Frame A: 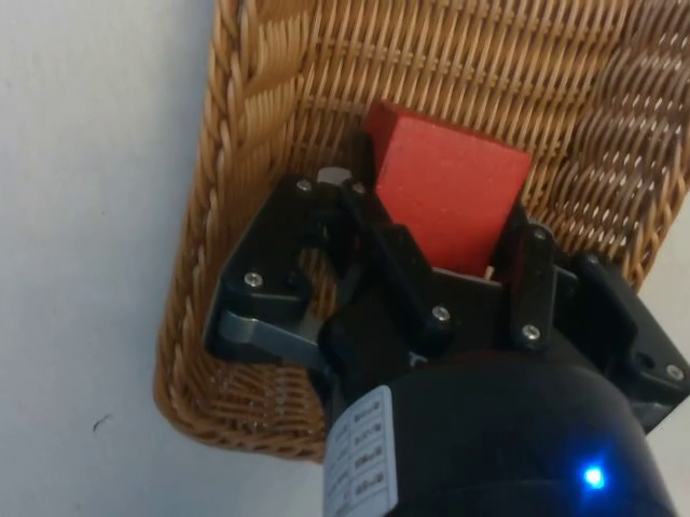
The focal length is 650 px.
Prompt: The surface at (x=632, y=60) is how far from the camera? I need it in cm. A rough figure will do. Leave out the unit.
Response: 28

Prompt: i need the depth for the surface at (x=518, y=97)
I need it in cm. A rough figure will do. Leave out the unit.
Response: 29

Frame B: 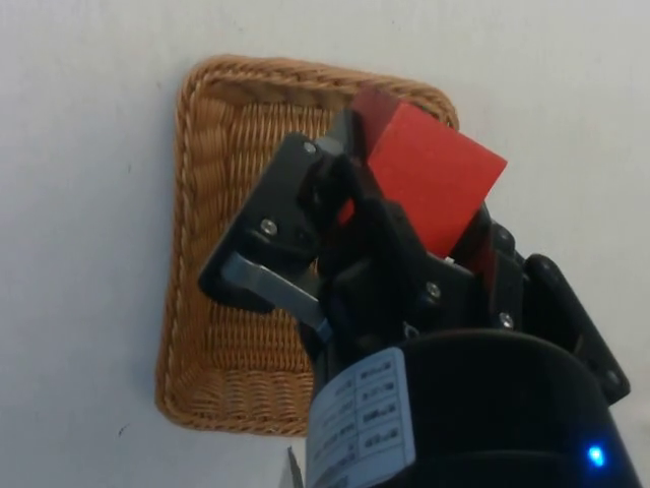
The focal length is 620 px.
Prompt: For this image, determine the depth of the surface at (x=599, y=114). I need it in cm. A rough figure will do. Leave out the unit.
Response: 50

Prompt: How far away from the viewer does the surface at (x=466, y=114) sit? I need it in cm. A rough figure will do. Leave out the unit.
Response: 49

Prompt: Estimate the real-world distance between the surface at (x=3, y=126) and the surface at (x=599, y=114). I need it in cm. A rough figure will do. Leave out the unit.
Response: 46

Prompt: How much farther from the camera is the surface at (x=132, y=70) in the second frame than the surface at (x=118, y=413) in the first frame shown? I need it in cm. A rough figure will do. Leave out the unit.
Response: 8

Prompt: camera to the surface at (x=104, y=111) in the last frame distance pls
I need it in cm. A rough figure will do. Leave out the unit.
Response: 46

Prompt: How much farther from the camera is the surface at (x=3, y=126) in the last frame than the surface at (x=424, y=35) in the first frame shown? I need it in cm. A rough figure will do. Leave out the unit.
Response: 18

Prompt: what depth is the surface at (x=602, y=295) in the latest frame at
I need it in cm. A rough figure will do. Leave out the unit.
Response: 56

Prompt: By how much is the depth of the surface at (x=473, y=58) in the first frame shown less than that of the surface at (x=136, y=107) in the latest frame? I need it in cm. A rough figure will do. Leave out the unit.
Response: 18

